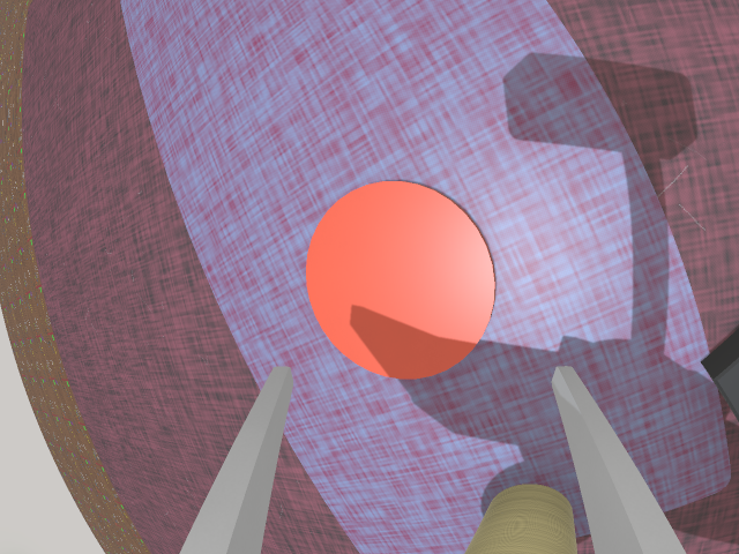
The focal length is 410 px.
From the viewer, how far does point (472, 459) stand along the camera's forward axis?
0.615 feet

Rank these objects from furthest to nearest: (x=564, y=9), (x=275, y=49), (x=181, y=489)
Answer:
1. (x=181, y=489)
2. (x=275, y=49)
3. (x=564, y=9)

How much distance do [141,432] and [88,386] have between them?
0.101 meters

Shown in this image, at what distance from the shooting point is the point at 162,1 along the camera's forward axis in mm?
222

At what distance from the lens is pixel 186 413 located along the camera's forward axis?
28.3 centimetres

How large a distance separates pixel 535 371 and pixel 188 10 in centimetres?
29.0

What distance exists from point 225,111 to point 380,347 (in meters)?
0.154

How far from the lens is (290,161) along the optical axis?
0.652ft

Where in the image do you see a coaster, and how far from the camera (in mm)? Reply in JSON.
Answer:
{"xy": [401, 279], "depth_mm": 181}

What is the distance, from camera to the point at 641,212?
0.136 m

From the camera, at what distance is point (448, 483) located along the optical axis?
19.6cm

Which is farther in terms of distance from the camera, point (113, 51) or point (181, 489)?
point (181, 489)

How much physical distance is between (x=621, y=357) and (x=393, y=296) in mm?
104

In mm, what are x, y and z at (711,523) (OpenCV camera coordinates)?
(178, 132, 136)

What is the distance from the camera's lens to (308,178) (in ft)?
0.643

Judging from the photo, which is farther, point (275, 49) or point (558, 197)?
point (275, 49)

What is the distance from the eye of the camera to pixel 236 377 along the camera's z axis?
248mm

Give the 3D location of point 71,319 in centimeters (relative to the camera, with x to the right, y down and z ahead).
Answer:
(-31.1, 4.3, 35.2)
